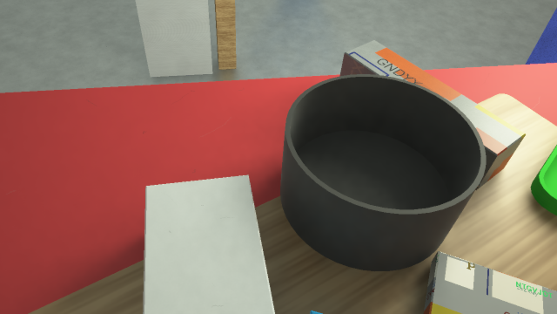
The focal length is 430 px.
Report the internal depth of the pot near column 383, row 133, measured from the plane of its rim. ~4.7 centimeters
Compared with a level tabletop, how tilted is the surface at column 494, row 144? ~0°
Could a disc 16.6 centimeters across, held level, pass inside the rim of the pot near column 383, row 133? nope
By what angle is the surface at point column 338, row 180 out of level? ~0°
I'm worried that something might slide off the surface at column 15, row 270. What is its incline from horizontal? ~0°
